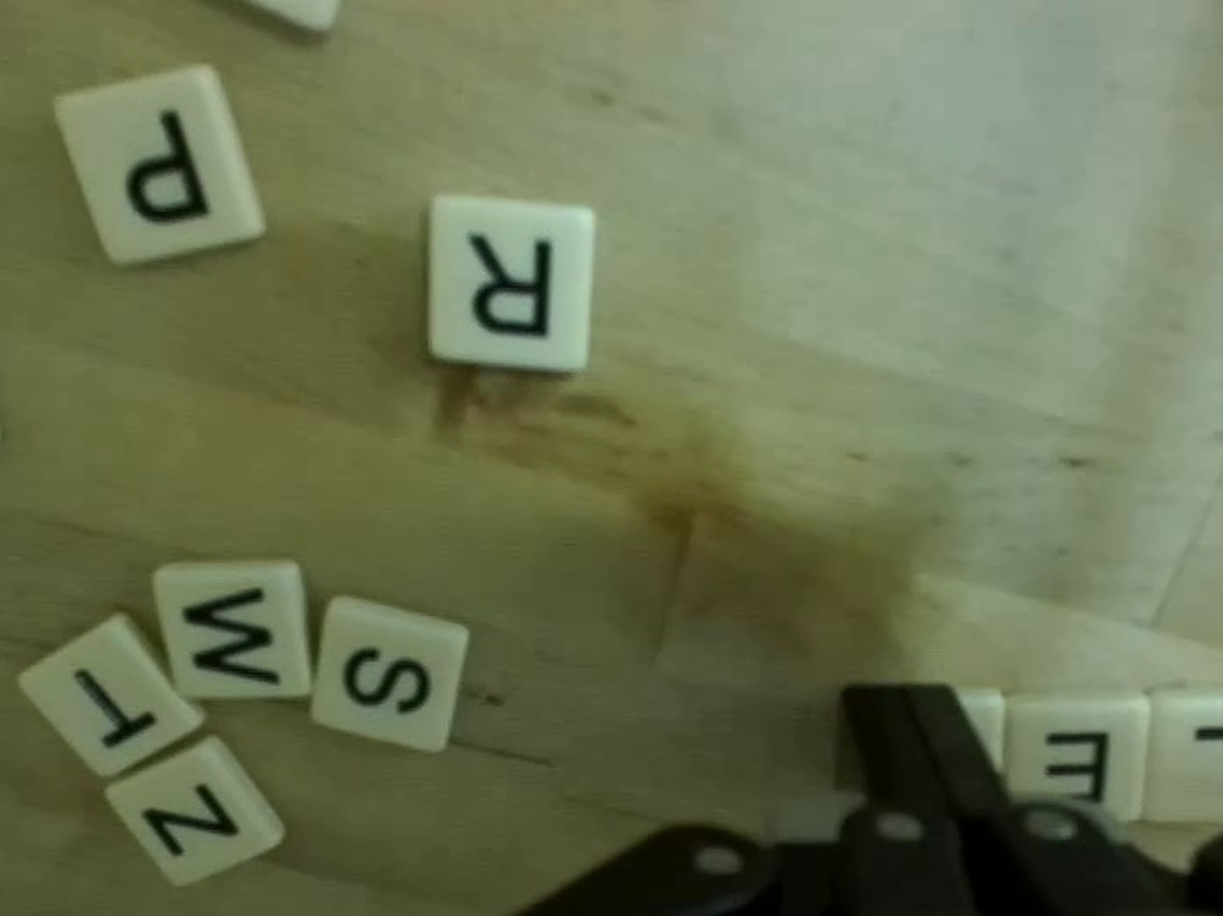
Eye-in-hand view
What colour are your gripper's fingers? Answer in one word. Black
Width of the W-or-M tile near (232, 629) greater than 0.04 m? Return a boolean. false
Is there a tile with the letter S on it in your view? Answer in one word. Yes
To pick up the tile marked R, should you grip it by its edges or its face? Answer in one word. Edges
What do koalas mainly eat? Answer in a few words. Eucalyptus leaves
